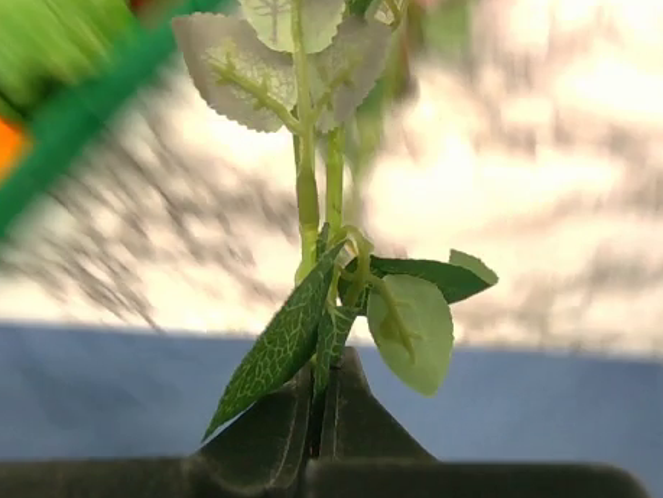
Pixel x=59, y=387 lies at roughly 43.8 centimeters from the camera.
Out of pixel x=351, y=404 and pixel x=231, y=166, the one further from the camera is pixel x=231, y=166.
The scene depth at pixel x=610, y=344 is 37.5 centimeters.
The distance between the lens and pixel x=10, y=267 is 48.1 centimeters.
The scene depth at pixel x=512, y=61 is 45.8 centimeters.
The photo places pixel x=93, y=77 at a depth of 44.6 centimeters.
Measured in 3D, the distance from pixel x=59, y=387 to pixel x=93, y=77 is 24.1 centimeters.
